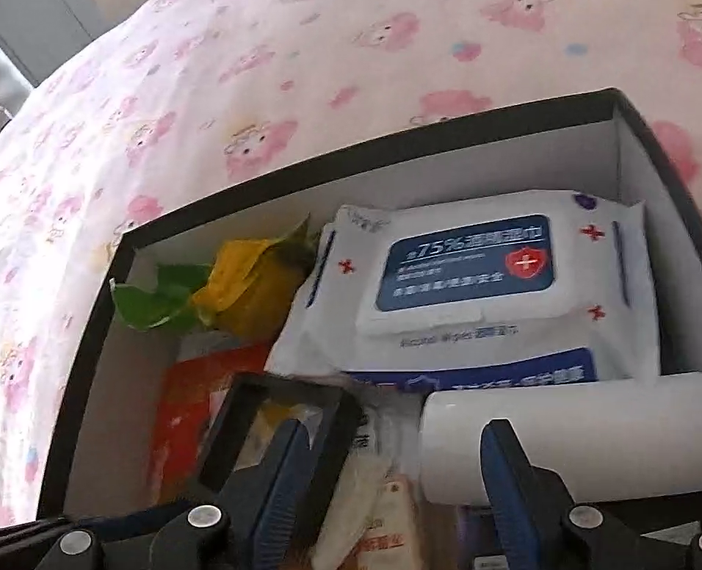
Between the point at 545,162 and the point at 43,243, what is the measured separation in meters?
0.584

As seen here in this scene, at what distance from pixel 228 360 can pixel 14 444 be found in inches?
11.74

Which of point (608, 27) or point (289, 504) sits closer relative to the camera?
point (289, 504)

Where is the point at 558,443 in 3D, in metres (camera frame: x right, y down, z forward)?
(0.062, 0.047, 0.120)

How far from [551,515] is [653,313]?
0.112 meters

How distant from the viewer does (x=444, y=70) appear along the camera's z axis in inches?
14.09

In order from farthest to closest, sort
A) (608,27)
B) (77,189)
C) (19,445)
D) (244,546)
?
(77,189)
(19,445)
(608,27)
(244,546)

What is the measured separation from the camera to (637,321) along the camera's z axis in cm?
14.3

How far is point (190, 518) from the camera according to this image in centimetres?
7.4

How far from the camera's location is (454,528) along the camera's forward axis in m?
0.153

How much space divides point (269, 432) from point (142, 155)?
1.362ft

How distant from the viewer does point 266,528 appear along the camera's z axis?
7.7 cm

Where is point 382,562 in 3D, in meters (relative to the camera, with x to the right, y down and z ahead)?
(0.010, 0.107, 0.152)

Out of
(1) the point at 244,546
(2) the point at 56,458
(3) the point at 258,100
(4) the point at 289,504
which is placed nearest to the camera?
(1) the point at 244,546

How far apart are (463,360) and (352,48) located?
16.06 inches

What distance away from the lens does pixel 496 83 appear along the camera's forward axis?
1.040ft

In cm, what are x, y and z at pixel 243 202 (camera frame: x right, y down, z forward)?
(-5.8, -4.5, 23.7)

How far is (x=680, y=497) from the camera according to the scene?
0.393ft

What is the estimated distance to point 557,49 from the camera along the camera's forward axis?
28.9cm

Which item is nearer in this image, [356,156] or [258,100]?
[356,156]

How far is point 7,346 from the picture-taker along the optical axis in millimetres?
418

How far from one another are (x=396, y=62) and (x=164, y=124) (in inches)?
11.66

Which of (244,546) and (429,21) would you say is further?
(429,21)
